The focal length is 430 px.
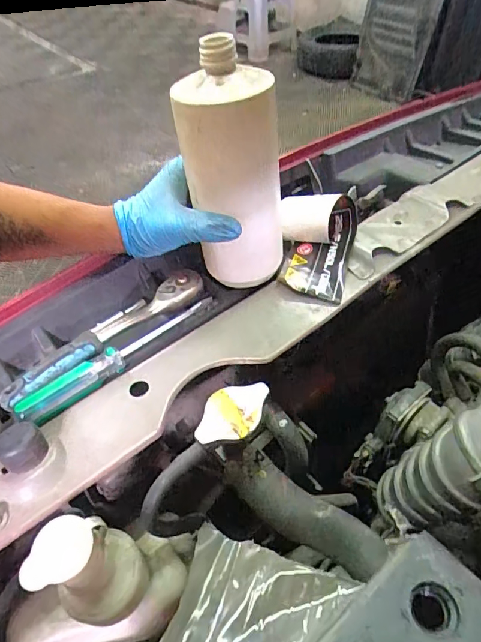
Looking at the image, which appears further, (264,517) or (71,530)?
(264,517)

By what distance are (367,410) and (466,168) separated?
1.170 feet

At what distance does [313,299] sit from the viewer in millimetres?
409

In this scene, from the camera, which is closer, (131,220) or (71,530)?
(71,530)

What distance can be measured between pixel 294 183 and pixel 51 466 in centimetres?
44.5

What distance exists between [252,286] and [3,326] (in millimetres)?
233

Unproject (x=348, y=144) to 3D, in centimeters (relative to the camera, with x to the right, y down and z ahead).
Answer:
(15.2, -24.8, 61.1)

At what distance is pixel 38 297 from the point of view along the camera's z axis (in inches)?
16.30

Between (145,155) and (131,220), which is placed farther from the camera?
(145,155)

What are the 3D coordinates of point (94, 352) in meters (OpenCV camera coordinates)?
(-0.123, 0.027, 0.365)

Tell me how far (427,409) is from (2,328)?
17.29 inches

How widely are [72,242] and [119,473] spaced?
0.221 m

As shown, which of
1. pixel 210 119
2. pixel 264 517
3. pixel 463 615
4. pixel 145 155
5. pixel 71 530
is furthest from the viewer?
pixel 145 155

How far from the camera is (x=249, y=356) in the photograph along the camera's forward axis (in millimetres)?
368

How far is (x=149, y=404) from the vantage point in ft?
1.108

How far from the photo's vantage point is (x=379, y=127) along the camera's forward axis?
631 mm

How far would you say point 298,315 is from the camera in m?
0.396

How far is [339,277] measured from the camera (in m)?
0.434

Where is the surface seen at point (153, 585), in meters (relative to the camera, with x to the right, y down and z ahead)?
(-0.068, 0.207, 0.339)

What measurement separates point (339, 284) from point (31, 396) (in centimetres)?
29.3

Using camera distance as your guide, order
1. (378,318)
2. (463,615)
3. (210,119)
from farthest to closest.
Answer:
(378,318)
(210,119)
(463,615)

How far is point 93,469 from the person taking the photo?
30.6cm

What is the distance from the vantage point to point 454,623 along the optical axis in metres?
0.182
